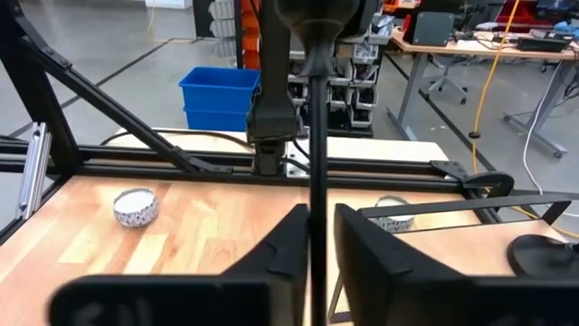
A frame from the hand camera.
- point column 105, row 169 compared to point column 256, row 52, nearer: point column 105, row 169
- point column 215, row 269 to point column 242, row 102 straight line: 1.84m
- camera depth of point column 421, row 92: 3.30m
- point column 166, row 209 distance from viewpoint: 0.48m
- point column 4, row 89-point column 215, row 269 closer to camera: point column 215, row 269
